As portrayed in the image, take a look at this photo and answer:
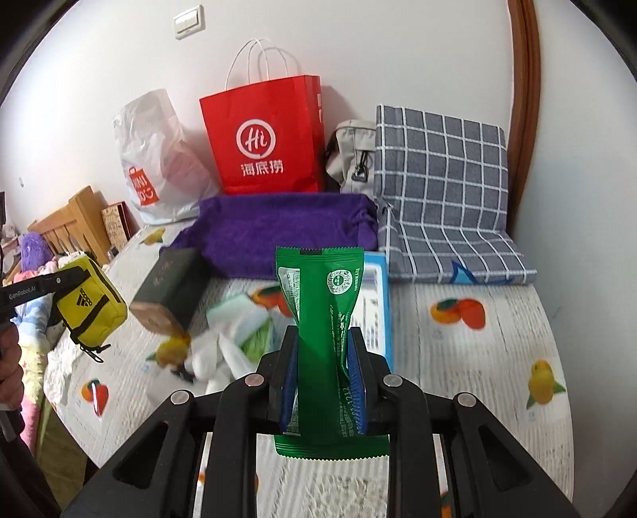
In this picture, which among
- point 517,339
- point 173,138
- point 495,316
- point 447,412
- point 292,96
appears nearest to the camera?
point 447,412

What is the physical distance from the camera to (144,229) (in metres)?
0.522

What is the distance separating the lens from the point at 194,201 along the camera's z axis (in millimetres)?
494

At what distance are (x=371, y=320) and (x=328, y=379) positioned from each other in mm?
138

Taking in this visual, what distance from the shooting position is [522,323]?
26.0 cm

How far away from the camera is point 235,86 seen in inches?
17.20

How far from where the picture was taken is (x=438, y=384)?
226mm

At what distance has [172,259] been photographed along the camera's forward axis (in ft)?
1.040

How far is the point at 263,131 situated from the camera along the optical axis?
1.349 ft

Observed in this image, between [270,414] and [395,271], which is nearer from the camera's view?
[270,414]

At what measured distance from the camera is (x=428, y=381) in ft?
0.758

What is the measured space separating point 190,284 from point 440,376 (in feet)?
1.124

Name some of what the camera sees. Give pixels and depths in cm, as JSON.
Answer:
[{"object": "green packet", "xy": [323, 318], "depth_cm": 11.7}]

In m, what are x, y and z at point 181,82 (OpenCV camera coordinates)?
(-0.371, -0.493, 0.416)

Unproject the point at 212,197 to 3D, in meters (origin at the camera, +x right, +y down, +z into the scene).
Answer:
(-0.253, -0.168, 0.503)

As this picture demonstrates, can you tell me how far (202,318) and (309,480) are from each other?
9.97 inches

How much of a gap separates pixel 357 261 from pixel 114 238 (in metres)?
1.079

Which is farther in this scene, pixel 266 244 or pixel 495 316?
pixel 266 244
